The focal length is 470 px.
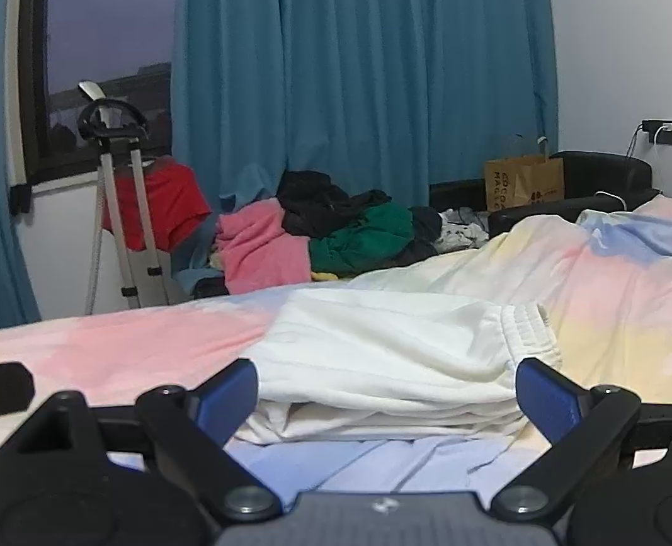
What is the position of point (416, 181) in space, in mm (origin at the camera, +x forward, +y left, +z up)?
(1848, -321, 369)

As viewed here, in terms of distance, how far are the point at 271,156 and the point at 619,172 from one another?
1306 mm

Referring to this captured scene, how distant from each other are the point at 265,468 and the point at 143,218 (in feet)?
4.121

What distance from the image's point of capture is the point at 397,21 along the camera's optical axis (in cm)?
167.2

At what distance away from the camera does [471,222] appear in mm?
1666

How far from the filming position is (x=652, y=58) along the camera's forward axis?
1.270 meters

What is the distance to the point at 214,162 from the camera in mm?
1766

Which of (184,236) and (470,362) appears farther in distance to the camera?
(184,236)

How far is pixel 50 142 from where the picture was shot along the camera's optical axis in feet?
6.142

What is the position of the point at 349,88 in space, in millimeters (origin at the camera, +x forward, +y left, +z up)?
(1752, -41, 725)

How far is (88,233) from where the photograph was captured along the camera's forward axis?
185.3 centimetres

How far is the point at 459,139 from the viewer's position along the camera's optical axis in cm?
183.3

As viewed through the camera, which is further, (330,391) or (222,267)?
(222,267)

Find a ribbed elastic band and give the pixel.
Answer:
[528, 332]

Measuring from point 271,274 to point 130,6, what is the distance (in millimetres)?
1465

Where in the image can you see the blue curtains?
(361, 33)

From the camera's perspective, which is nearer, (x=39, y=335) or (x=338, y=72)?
(x=39, y=335)

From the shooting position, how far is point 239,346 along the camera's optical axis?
24.70 inches

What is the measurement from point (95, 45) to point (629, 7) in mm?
2267
